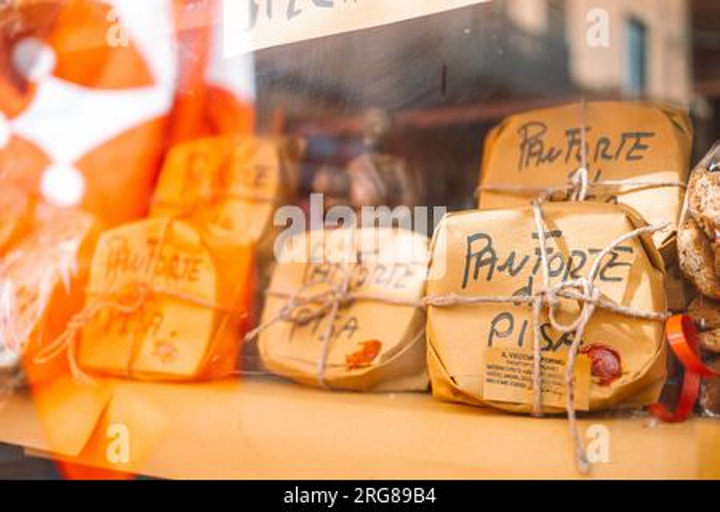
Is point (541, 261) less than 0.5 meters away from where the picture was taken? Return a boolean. false
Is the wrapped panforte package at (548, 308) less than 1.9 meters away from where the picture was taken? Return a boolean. true
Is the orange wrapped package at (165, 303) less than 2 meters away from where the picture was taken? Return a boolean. true
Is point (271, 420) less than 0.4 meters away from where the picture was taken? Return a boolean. false
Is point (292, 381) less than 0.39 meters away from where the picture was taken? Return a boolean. false
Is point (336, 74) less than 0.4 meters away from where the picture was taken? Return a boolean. false
